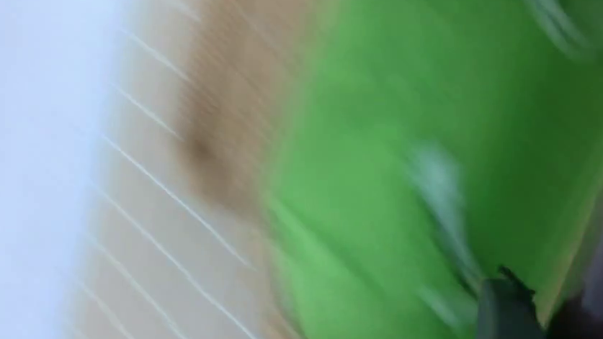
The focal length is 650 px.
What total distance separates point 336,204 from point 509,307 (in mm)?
210

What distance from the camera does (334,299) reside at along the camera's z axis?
30.3cm

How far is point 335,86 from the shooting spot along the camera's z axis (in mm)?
306

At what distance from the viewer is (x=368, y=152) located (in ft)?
1.006

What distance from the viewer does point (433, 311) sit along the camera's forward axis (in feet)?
0.955

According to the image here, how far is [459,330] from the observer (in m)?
0.286

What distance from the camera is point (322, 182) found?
313 mm

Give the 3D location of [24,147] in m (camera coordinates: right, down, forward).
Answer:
(-0.238, -0.019, 0.593)

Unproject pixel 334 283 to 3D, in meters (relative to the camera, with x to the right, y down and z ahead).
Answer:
(0.016, 0.053, 0.305)

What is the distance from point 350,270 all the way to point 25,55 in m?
0.388

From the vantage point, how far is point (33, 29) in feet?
1.839

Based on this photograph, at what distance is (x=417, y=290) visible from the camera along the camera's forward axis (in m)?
0.294

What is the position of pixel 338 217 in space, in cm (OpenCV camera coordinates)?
(1.7, 2.3, 30.9)

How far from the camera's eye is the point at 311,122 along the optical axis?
0.314 m
